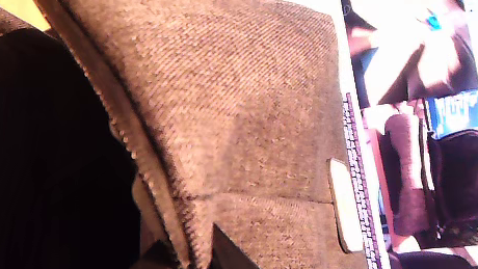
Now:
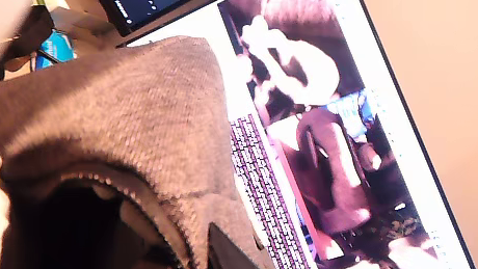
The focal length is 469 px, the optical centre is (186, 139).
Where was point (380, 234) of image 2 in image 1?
[463, 237]
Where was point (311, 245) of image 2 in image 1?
[386, 235]
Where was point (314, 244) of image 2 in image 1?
[390, 235]
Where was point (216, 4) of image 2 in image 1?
out of view
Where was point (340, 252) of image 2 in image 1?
[416, 247]
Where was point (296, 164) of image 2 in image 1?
[388, 152]
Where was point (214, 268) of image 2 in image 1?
on the gripper
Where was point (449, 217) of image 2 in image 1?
out of view
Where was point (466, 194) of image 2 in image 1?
out of view
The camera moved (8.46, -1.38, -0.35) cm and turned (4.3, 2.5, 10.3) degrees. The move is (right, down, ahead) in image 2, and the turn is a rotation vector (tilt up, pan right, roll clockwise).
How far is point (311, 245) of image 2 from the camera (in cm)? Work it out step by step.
Match in image 1: (386, 235)
Lens distortion: small
With the camera's turn undone = (386, 235) rotated by (-4.3, -2.5, -10.3) degrees = (382, 234)
Disparity in x = 382 - 311 = 71 px
Pixels from centre = 382 - 186 = 196 px
Depth = (focal length * move right - pixels from centre * move ahead) / disparity = (469 * 8.46 - 196 * (-0.35)) / 71 = (3967.74 - (-68.6)) / 71 = 4036.34 / 71 = 56.8 cm
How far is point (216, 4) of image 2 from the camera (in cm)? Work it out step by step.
Match in image 1: out of view, so can't triangulate
Depth: about 61.4 cm
